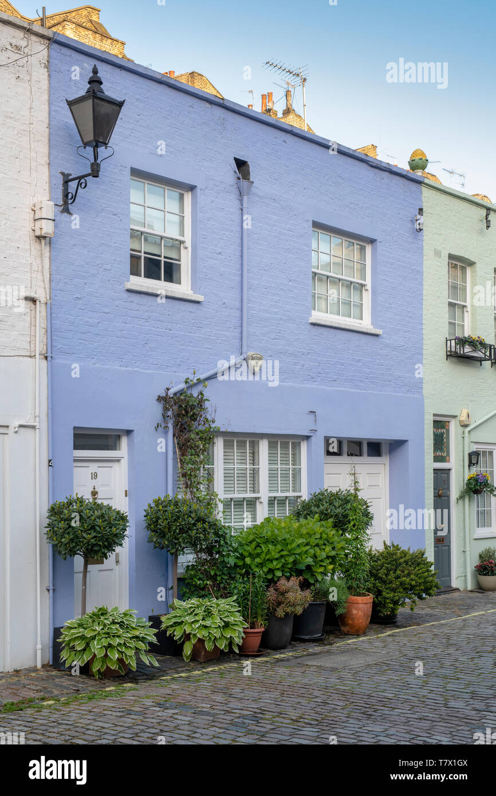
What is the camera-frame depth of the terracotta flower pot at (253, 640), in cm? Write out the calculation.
Edges: (252, 628), (252, 655)
Physical span parallel to the image plane ≈ 31.1 cm
Span in the image = 655 - 628 = 27 px
Focal length ≈ 850 px
Depth = focal length × physical span / span in the image = 850 × 31.1 / 27 = 979.1 cm
